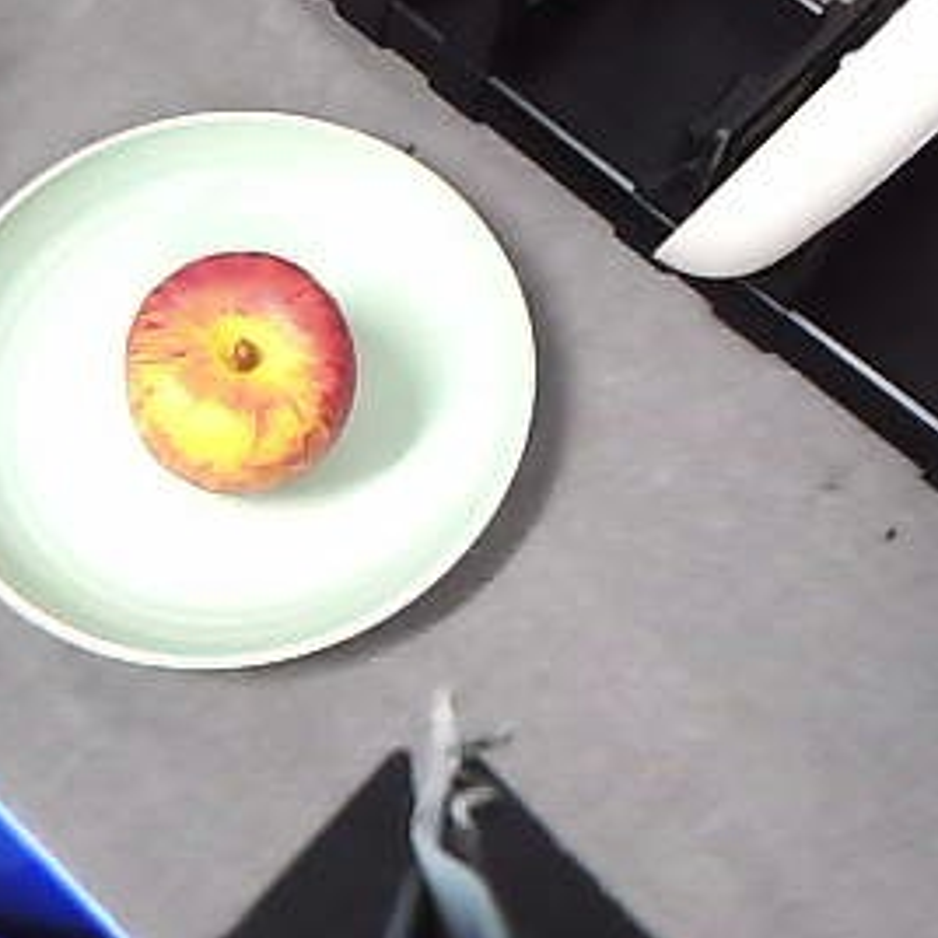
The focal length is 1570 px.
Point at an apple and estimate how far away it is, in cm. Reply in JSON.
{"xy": [243, 351], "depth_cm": 46.5}
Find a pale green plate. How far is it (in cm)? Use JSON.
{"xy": [141, 565], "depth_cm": 50.0}
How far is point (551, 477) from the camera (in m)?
0.518
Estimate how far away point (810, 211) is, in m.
0.411
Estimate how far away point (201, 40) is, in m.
0.586
